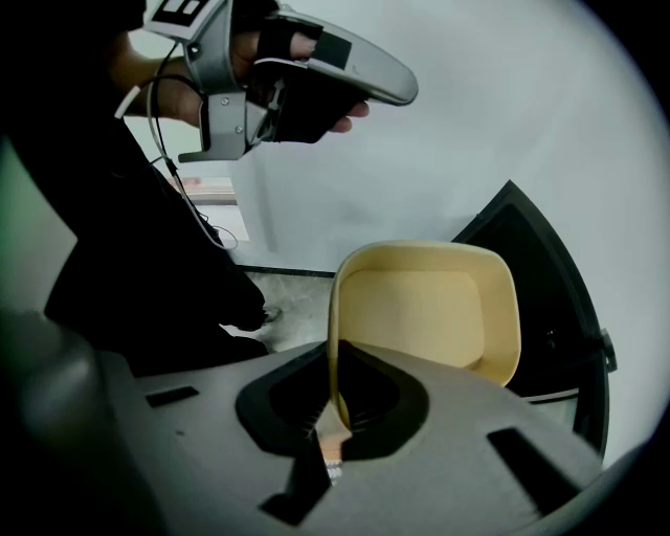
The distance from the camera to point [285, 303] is 41.9in.
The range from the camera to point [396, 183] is 21.6in.
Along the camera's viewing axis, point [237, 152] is 5.3in out.
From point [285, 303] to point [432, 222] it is 40.5in.
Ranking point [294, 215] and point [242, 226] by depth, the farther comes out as point [242, 226].
